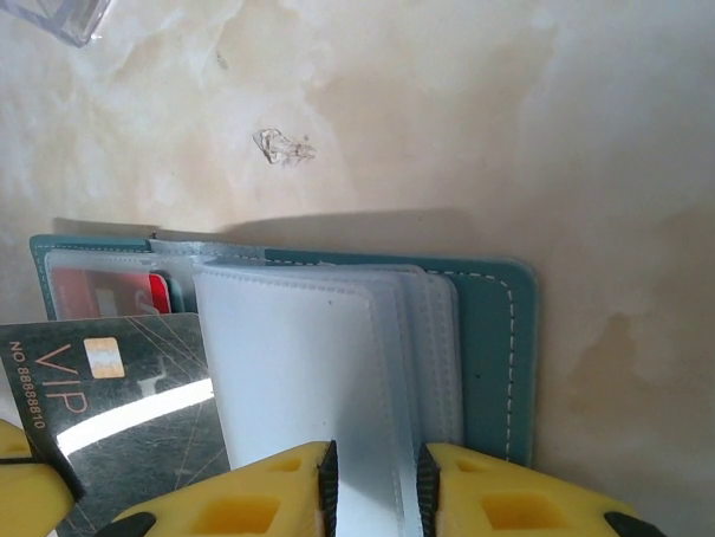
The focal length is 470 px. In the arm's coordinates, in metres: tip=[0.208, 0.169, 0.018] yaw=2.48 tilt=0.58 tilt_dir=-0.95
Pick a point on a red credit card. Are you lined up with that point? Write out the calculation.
Red credit card: at (88, 295)
Where the gripper would land: (381, 464)
Error right in the picture ≈ -0.100 m
Error up in the picture ≈ 0.020 m
Picture right, in the arm's axes = (cos(yaw), sin(yaw)) = (cos(2.48), sin(2.48)) = (-0.789, 0.614)
Picture up, in the arm's axes = (-sin(yaw), cos(yaw)) = (-0.614, -0.789)
Move = error right × picture right + error up × picture up = -0.100 × (-0.789, 0.614) + 0.020 × (-0.614, -0.789) = (0.067, -0.077) m
Target = tip + move = (0.208, 0.169) + (0.067, -0.077) = (0.275, 0.092) m
Length of the move = √(0.067² + (-0.077)²) = 0.102 m
Lined up (within 0.02 m)? 0.102 ≥ 0.02, so no
